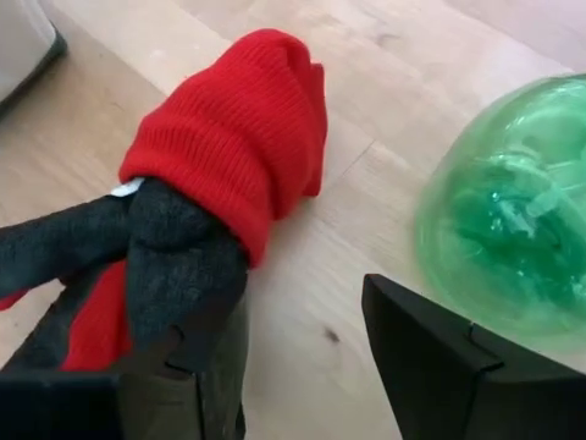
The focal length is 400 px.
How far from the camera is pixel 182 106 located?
127mm

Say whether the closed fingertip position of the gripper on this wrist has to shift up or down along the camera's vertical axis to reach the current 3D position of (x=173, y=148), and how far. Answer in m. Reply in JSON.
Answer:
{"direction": "up", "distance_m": 0.042}

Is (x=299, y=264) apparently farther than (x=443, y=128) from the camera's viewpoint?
No

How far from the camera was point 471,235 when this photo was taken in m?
0.154

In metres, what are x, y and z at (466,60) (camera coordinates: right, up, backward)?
(0.087, 0.080, -0.205)

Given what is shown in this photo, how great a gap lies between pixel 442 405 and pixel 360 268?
0.097m

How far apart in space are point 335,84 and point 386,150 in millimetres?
44

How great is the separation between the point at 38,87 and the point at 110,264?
14.2cm

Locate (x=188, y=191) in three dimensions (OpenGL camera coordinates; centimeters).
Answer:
(-3.1, 0.9, -11.7)

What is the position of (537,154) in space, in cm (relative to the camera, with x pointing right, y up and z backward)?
(7.3, 2.0, -12.4)

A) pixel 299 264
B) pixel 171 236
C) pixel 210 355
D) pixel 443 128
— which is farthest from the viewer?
pixel 443 128

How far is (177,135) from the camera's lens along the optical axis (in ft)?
0.402

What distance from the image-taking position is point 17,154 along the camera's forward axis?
0.188m

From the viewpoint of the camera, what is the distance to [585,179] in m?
0.111

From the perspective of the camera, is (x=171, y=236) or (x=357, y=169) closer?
(x=171, y=236)

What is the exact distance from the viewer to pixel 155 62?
8.19 inches

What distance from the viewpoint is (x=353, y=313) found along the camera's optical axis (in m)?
0.159

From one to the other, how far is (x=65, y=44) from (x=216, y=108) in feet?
0.470

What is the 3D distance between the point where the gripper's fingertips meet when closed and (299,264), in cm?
5.7

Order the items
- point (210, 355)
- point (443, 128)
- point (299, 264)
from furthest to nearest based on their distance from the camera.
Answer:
1. point (443, 128)
2. point (299, 264)
3. point (210, 355)

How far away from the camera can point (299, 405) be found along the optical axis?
0.147m

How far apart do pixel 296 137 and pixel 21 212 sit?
0.452 feet

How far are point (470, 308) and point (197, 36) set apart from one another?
0.623 feet

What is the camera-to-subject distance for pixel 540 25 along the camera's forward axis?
0.212 m

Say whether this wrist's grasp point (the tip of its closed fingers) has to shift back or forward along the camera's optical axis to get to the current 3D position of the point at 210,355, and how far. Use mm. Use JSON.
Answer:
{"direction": "back", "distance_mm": 46}

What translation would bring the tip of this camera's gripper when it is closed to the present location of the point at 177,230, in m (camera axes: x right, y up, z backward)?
(-0.037, 0.016, -0.006)

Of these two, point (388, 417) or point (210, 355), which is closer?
point (210, 355)
